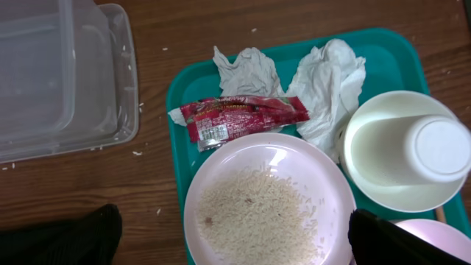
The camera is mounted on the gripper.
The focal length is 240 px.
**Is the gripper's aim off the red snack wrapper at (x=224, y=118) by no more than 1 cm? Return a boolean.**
false

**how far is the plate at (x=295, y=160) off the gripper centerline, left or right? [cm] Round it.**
Around 7 cm right.

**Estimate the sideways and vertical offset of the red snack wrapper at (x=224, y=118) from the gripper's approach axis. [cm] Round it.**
Shift 1 cm left and 3 cm down.

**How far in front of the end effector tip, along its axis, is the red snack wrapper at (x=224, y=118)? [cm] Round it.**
Roughly 18 cm ahead of the tips.

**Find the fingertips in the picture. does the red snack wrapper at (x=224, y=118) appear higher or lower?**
The red snack wrapper at (x=224, y=118) is higher in the picture.

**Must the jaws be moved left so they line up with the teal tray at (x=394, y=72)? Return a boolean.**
false

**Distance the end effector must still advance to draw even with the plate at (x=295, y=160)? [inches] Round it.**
Around 6 in to go.

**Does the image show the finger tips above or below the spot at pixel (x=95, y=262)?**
In the image, the finger tips are above the spot at pixel (x=95, y=262).

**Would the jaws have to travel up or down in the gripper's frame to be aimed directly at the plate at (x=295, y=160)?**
It's down in the gripper's frame.

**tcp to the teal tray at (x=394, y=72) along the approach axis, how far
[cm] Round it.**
22 cm.

